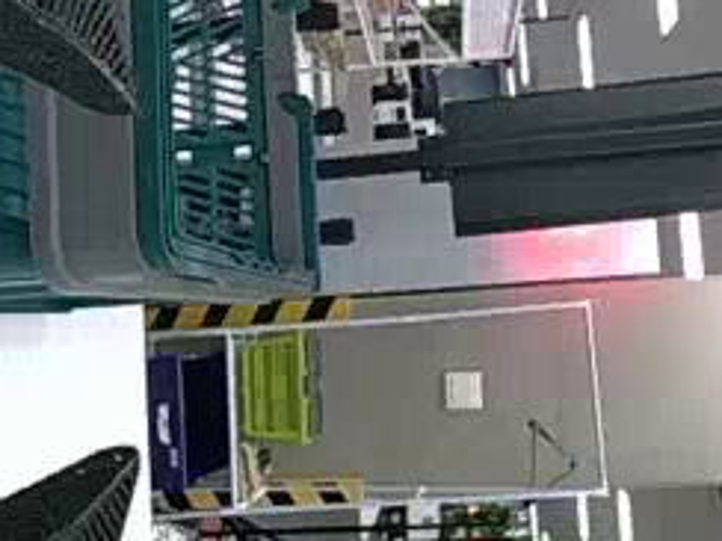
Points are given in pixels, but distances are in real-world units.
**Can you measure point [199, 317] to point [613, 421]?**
4.9ft

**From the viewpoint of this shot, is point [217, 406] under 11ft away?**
yes

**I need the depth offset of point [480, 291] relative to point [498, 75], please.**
-16.9ft

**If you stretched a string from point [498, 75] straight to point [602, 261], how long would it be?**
18.6ft

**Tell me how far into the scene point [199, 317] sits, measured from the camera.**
7.7ft

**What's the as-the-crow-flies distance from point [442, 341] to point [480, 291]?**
0.7ft

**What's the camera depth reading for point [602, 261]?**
7.3ft

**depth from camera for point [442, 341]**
7.3ft

